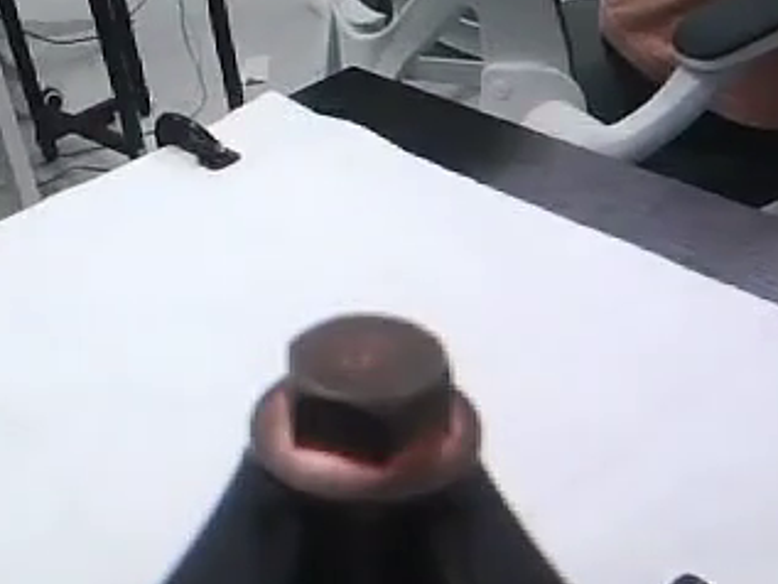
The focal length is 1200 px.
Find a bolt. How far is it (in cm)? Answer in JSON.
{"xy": [371, 388], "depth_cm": 10.3}
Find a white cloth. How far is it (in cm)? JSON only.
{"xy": [33, 391], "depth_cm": 58.1}
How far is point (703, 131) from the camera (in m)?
1.250
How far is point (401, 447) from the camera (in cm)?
10.3
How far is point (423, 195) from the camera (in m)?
0.700
